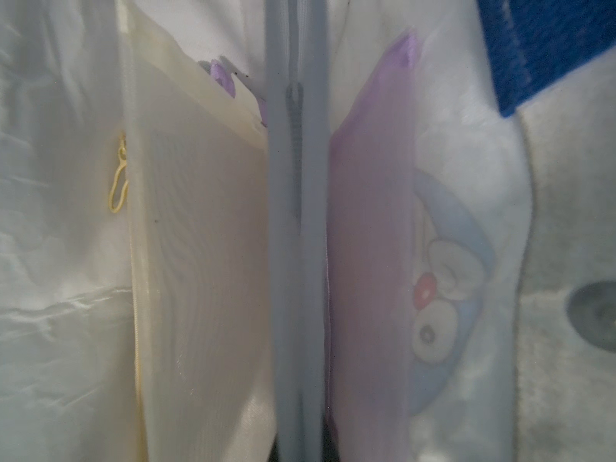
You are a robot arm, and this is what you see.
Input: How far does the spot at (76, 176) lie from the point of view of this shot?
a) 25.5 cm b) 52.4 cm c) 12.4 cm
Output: c) 12.4 cm
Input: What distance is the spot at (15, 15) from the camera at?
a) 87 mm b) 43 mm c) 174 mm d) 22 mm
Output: a) 87 mm
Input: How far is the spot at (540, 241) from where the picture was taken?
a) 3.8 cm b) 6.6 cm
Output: b) 6.6 cm
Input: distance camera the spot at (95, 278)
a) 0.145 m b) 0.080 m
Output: a) 0.145 m
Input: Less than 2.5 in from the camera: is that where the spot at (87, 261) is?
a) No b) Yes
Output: a) No
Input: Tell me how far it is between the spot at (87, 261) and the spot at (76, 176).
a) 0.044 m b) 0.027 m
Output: a) 0.044 m
